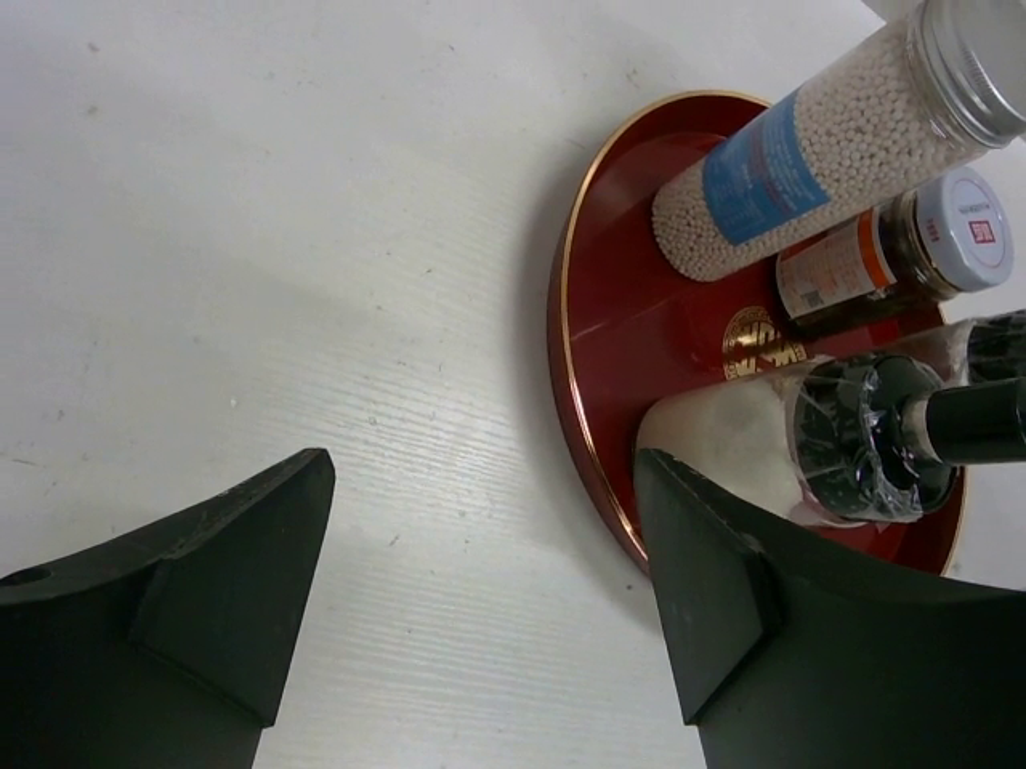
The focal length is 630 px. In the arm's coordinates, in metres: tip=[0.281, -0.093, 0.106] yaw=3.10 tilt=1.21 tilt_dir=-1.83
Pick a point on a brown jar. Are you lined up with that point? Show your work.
Brown jar: pixel (935, 244)
Where the gripper would land if it went straight down: (363, 499)
Error right in the image ≈ 0.227 m
Error up in the image ≈ 0.116 m
Image right, in the arm's axes = (cos(yaw), sin(yaw)) = (cos(3.10), sin(3.10)) = (-0.999, 0.042)
Image up, in the arm's axes = (-sin(yaw), cos(yaw)) = (-0.042, -0.999)
Move = error right × image right + error up × image up = 0.227 × (-0.999, 0.042) + 0.116 × (-0.042, -0.999) = (-0.232, -0.106) m
Target = tip + move = (0.281, -0.093) + (-0.232, -0.106) = (0.049, -0.199) m
Distance to move = √((-0.232)² + (-0.106)²) = 0.255 m
Lined up (within 0.02 m)? 0.255 ≥ 0.02, so no
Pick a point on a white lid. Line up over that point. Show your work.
White lid: pixel (959, 215)
Where the gripper would land if it went straight down: (363, 499)
Error right in the image ≈ 0.237 m
Error up in the image ≈ 0.129 m
Image right, in the arm's axes = (cos(yaw), sin(yaw)) = (cos(3.10), sin(3.10)) = (-0.999, 0.042)
Image up, in the arm's axes = (-sin(yaw), cos(yaw)) = (-0.042, -0.999)
Move = error right × image right + error up × image up = 0.237 × (-0.999, 0.042) + 0.129 × (-0.042, -0.999) = (-0.242, -0.119) m
Target = tip + move = (0.281, -0.093) + (-0.242, -0.119) = (0.039, -0.212) m
Distance to move = √((-0.242)² + (-0.119)²) = 0.270 m
Lined up before moving (within 0.02 m)? 0.270 ≥ 0.02, so no
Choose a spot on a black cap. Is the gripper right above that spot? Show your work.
Black cap: pixel (973, 423)
Where the gripper would land if it went straight down: (363, 499)
Error right in the image ≈ 0.141 m
Error up in the image ≈ 0.015 m
Image right, in the arm's axes = (cos(yaw), sin(yaw)) = (cos(3.10), sin(3.10)) = (-0.999, 0.042)
Image up, in the arm's axes = (-sin(yaw), cos(yaw)) = (-0.042, -0.999)
Move = error right × image right + error up × image up = 0.141 × (-0.999, 0.042) + 0.015 × (-0.042, -0.999) = (-0.141, -0.009) m
Target = tip + move = (0.281, -0.093) + (-0.141, -0.009) = (0.140, -0.102) m
Distance to move = √((-0.141)² + (-0.009)²) = 0.141 m
Lined up (within 0.02 m)? 0.141 ≥ 0.02, so no
